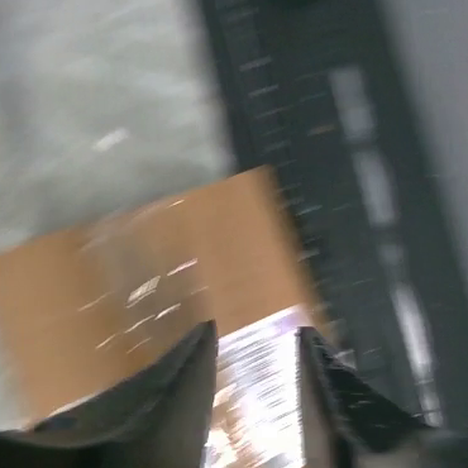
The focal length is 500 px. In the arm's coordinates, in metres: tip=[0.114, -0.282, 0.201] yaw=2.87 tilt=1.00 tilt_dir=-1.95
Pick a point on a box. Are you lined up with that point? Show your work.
Box: at (87, 304)
Going straight down, the gripper lands at: (234, 335)
Gap right in the image ≈ -0.071 m
Gap up in the image ≈ 0.015 m
Image right, in the arm's axes = (cos(yaw), sin(yaw)) = (cos(2.87), sin(2.87)) = (-0.963, 0.268)
Image up, in the arm's axes = (-sin(yaw), cos(yaw)) = (-0.268, -0.963)
Move = gap right × image right + gap up × image up = -0.071 × (-0.963, 0.268) + 0.015 × (-0.268, -0.963) = (0.064, -0.033) m
New position = tip + move = (0.114, -0.282) + (0.064, -0.033) = (0.178, -0.315) m
Length of the move = √(0.064² + (-0.033)²) = 0.072 m
Lined up (within 0.02 m)? 0.072 ≥ 0.02, so no
